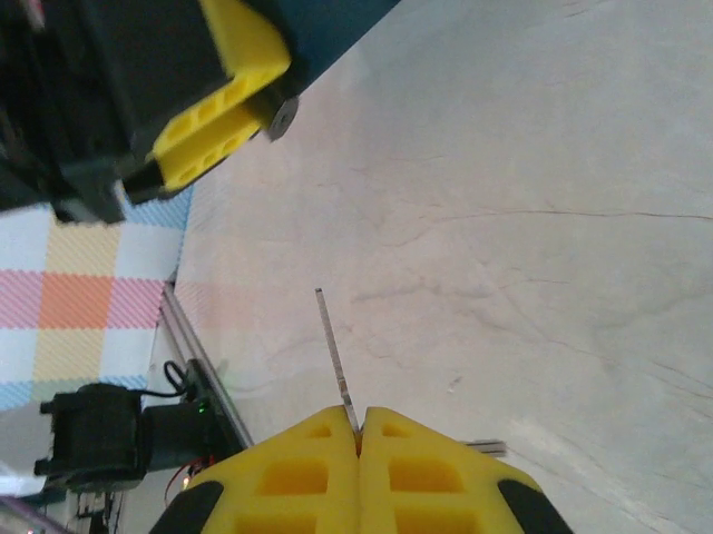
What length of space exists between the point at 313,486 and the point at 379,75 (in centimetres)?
26.3

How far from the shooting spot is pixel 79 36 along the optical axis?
0.126 meters

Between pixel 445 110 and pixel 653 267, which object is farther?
pixel 445 110

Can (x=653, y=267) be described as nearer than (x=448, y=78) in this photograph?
Yes

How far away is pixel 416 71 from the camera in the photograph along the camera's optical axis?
0.821ft

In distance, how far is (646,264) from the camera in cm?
14.6

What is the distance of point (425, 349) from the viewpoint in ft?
0.741

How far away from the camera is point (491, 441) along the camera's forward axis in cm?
18.9

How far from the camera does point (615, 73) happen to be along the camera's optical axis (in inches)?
6.29

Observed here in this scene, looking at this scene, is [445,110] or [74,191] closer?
[74,191]

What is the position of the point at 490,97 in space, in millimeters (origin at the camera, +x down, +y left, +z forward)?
(-81, -66, 205)

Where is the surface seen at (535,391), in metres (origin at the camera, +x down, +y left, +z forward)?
(0.049, -0.074, 0.175)

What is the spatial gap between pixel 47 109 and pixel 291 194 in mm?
245

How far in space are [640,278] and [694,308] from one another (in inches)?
0.71

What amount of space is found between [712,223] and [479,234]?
0.287 ft

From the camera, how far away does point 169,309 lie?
0.657 meters

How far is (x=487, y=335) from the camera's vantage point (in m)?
0.196
